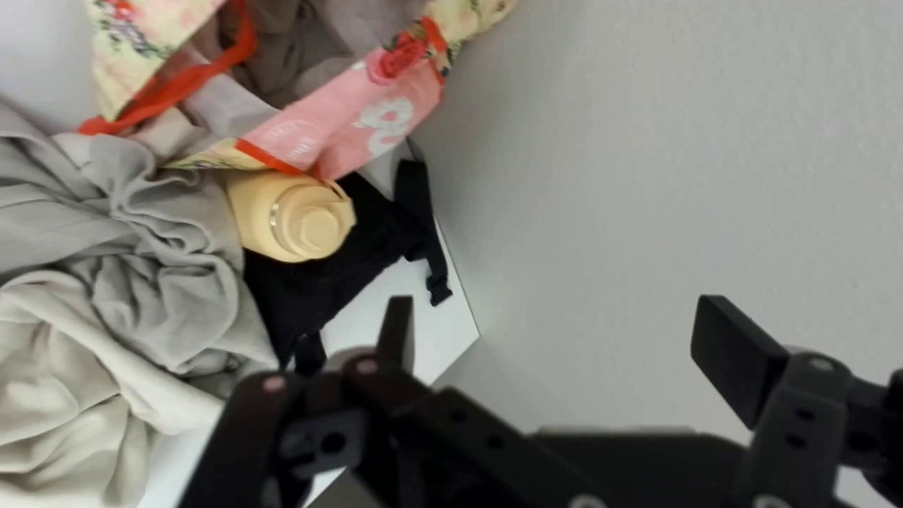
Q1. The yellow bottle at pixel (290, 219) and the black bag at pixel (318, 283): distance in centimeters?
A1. 19.0 cm.

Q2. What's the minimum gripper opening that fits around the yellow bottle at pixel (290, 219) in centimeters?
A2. 8.4 cm.

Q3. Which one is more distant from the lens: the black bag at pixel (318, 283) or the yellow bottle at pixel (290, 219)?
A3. The black bag.

